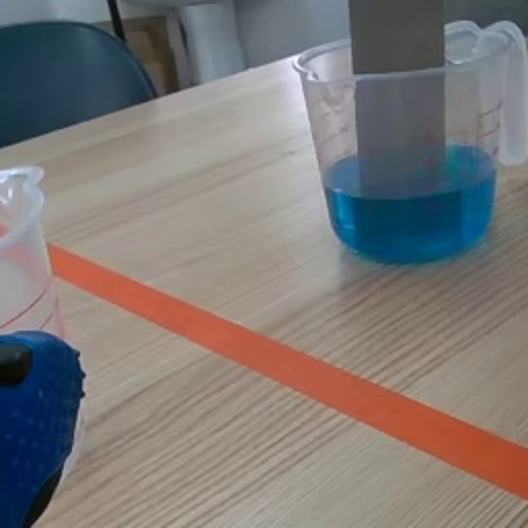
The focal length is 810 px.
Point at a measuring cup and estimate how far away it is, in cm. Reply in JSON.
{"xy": [411, 142], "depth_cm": 33.1}
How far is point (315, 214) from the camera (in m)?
0.435
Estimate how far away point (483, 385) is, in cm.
28.0
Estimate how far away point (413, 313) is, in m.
0.330
